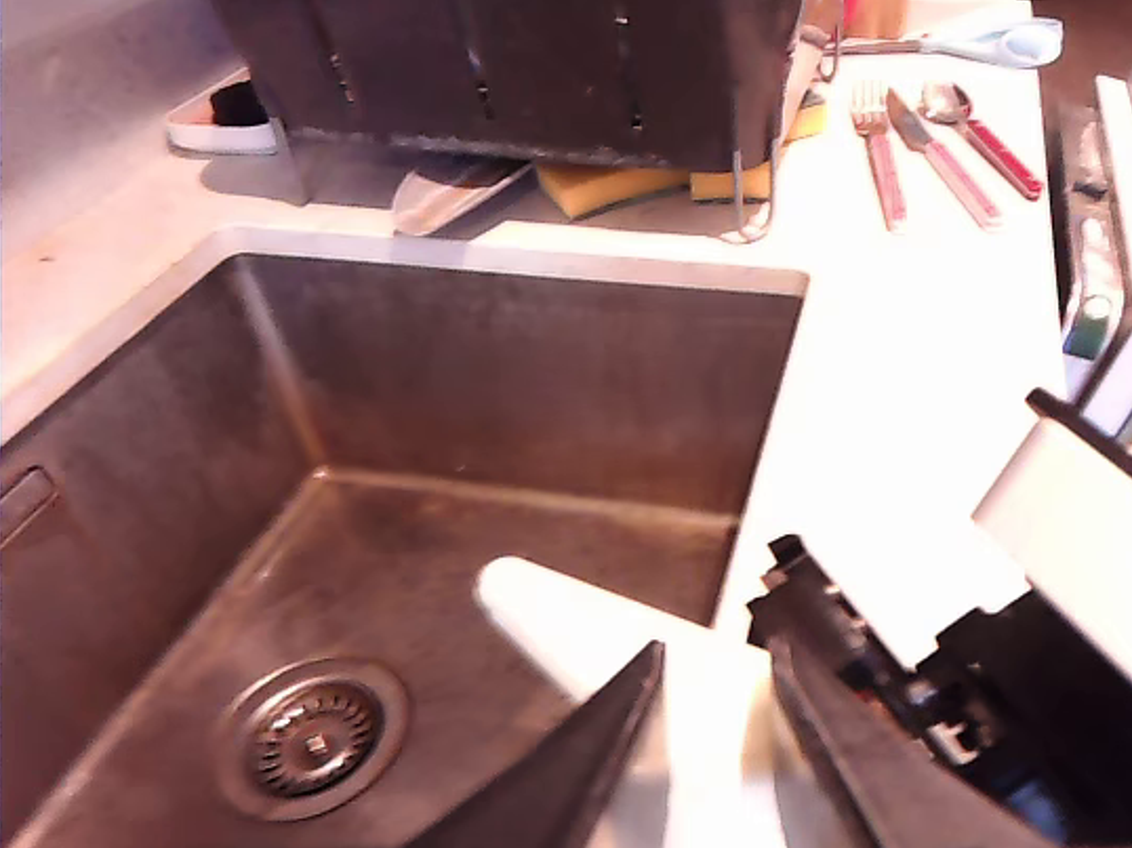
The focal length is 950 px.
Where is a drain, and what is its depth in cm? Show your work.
Location: (314, 733)
Edges: (219, 739), (400, 739)
Size in the image = 400 - 219 = 181 px
Physical size: about 11.1 cm
Distance from the camera = focal length * physical size / size in the image = 950 * 11.1 / 181 = 58.3 cm
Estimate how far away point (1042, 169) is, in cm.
64.1
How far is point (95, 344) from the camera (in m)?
0.546
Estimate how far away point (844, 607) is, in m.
0.236
